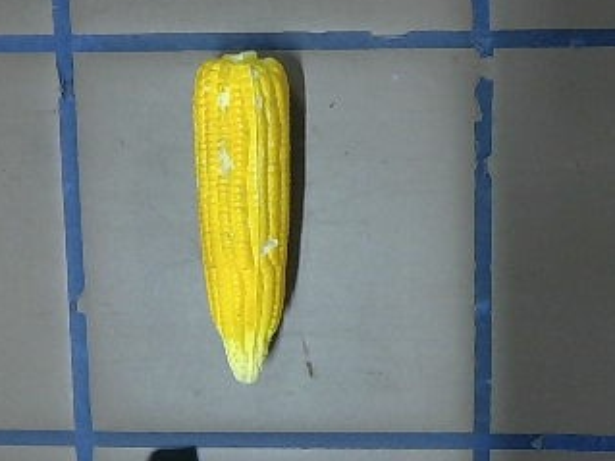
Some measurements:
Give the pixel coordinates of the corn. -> column 243, row 209
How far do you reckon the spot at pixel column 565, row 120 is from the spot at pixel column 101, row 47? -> about 26.6 cm
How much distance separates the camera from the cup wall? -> no cup wall visible
